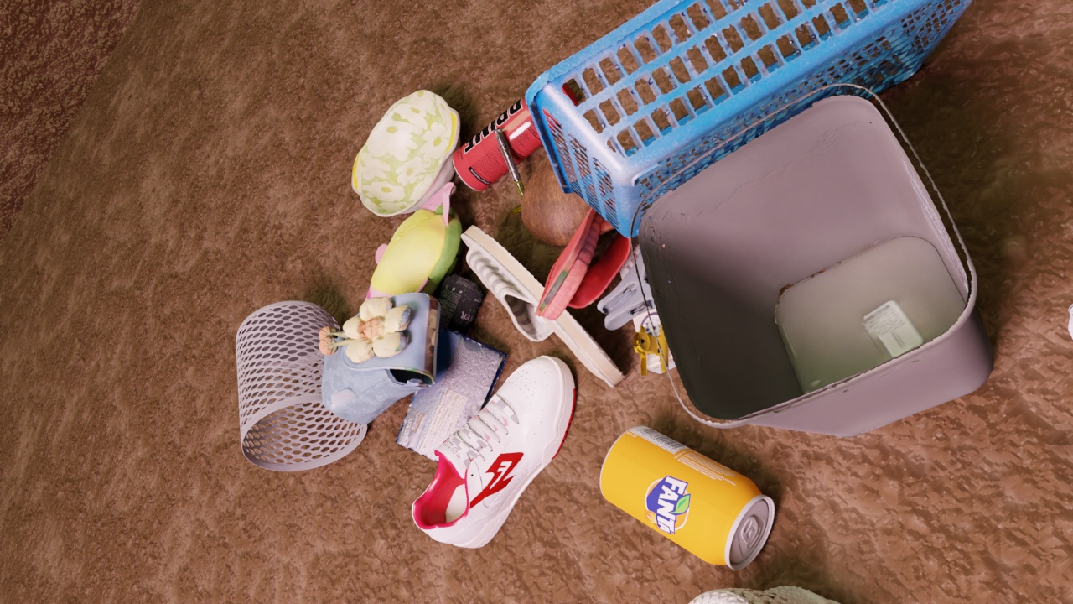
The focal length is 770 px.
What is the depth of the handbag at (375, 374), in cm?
90.0
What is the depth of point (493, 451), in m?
0.784
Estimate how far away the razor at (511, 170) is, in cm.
94.6
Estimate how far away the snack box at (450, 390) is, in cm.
91.2
